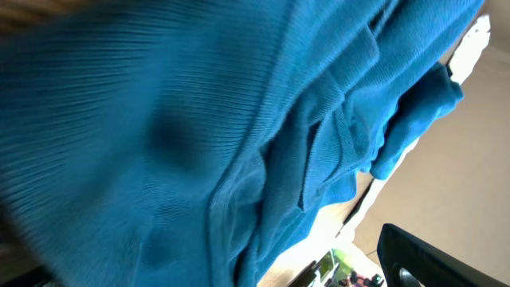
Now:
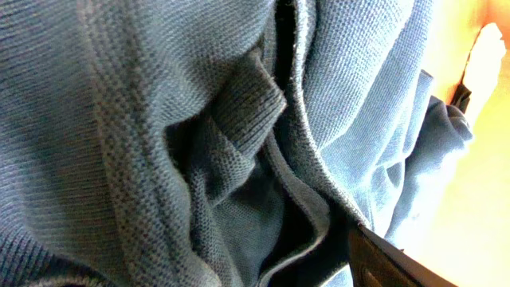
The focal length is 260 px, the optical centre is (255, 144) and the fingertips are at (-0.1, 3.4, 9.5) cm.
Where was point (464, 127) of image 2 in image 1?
[458, 88]
